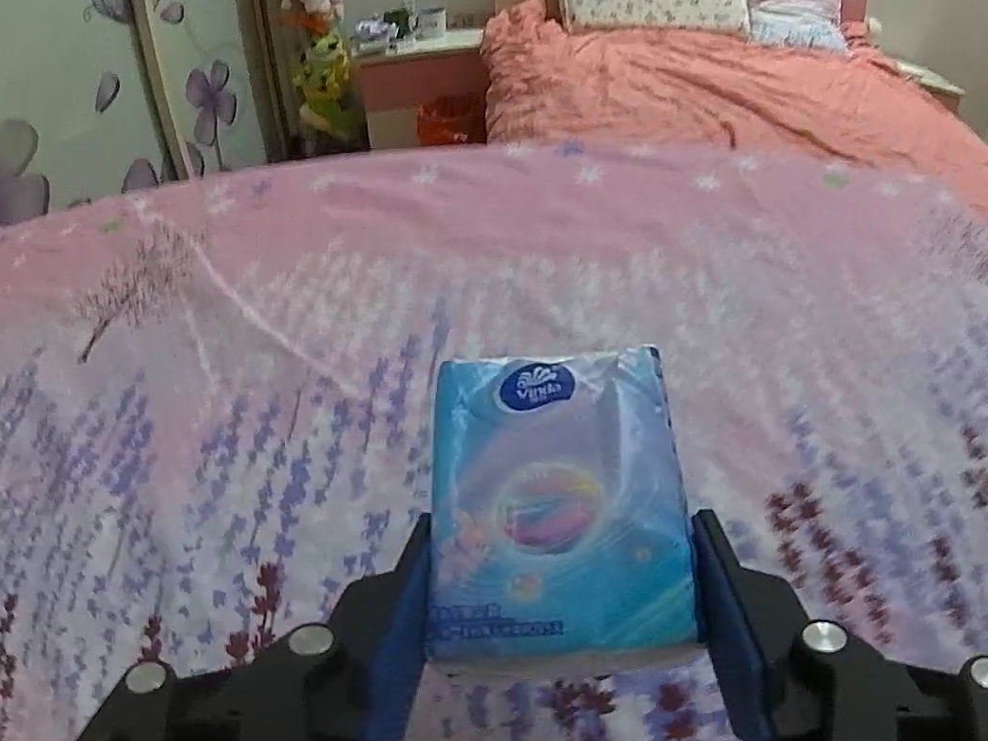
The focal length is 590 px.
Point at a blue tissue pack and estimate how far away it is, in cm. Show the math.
Pixel: (556, 500)
Endpoints: (431, 511), (685, 498)
Size in pixels = sqrt((685 - 431)**2 + (511 - 498)**2) = 254 px
Real size ~ 5.0 cm
Depth = focal length * real size / size in pixels = 590 * 5.0 / 254 = 11.6 cm
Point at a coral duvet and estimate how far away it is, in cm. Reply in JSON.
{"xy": [764, 90], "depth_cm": 135.1}
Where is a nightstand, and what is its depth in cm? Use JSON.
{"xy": [422, 72], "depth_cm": 164.7}
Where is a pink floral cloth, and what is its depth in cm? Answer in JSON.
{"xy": [193, 358], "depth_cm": 24.3}
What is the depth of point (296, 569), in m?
0.176
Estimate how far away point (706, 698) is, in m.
0.154
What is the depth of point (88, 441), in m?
0.204
